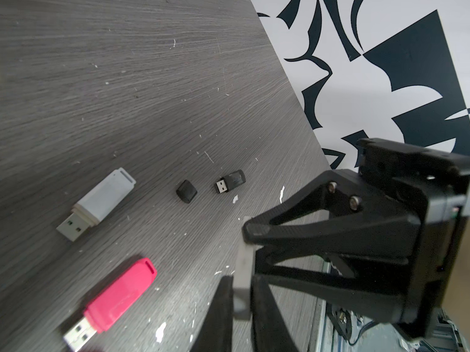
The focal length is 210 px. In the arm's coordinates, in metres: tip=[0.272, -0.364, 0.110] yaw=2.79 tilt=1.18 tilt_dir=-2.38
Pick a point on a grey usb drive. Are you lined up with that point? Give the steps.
Grey usb drive: pixel (246, 253)
Going straight down, the gripper lands at: (144, 291)
Error right in the image ≈ 0.003 m
Error up in the image ≈ 0.014 m
Image right, in the arm's axes = (cos(yaw), sin(yaw)) = (cos(2.79), sin(2.79)) = (-0.939, 0.344)
Image up, in the arm's axes = (-sin(yaw), cos(yaw)) = (-0.344, -0.939)
Move = error right × image right + error up × image up = 0.003 × (-0.939, 0.344) + 0.014 × (-0.344, -0.939) = (-0.008, -0.012) m
Goal = tip + move = (0.272, -0.364) + (-0.008, -0.012) = (0.264, -0.376) m
Distance to move = √((-0.008)² + (-0.012)²) = 0.014 m
Lined up (within 0.02 m)? 0.014 < 0.02, so yes
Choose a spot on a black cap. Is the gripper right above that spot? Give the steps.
Black cap: pixel (186, 191)
Going straight down, the gripper lands at: (144, 291)
Error right in the image ≈ 0.019 m
Error up in the image ≈ 0.078 m
Image right, in the arm's axes = (cos(yaw), sin(yaw)) = (cos(2.79), sin(2.79)) = (-0.939, 0.344)
Image up, in the arm's axes = (-sin(yaw), cos(yaw)) = (-0.344, -0.939)
Move = error right × image right + error up × image up = 0.019 × (-0.939, 0.344) + 0.078 × (-0.344, -0.939) = (-0.045, -0.067) m
Goal = tip + move = (0.272, -0.364) + (-0.045, -0.067) = (0.227, -0.431) m
Distance to move = √((-0.045)² + (-0.067)²) = 0.081 m
Lined up (within 0.02 m)? 0.081 ≥ 0.02, so no
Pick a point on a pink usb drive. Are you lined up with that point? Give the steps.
Pink usb drive: pixel (120, 297)
Going straight down, the gripper lands at: (144, 291)
Error right in the image ≈ -0.020 m
Error up in the image ≈ -0.004 m
Image right, in the arm's axes = (cos(yaw), sin(yaw)) = (cos(2.79), sin(2.79)) = (-0.939, 0.344)
Image up, in the arm's axes = (-sin(yaw), cos(yaw)) = (-0.344, -0.939)
Move = error right × image right + error up × image up = -0.020 × (-0.939, 0.344) + (-0.004) × (-0.344, -0.939) = (0.020, -0.003) m
Goal = tip + move = (0.272, -0.364) + (0.020, -0.003) = (0.292, -0.367) m
Distance to move = √(0.020² + (-0.003)²) = 0.02022 m
Lined up (within 0.02 m)? 0.02022 ≥ 0.02, so no
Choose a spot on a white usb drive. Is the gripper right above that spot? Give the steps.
White usb drive: pixel (97, 203)
Going straight down, the gripper lands at: (144, 291)
Error right in the image ≈ -0.049 m
Error up in the image ≈ 0.048 m
Image right, in the arm's axes = (cos(yaw), sin(yaw)) = (cos(2.79), sin(2.79)) = (-0.939, 0.344)
Image up, in the arm's axes = (-sin(yaw), cos(yaw)) = (-0.344, -0.939)
Move = error right × image right + error up × image up = -0.049 × (-0.939, 0.344) + 0.048 × (-0.344, -0.939) = (0.029, -0.062) m
Goal = tip + move = (0.272, -0.364) + (0.029, -0.062) = (0.301, -0.426) m
Distance to move = √(0.029² + (-0.062)²) = 0.068 m
Lined up (within 0.02 m)? 0.068 ≥ 0.02, so no
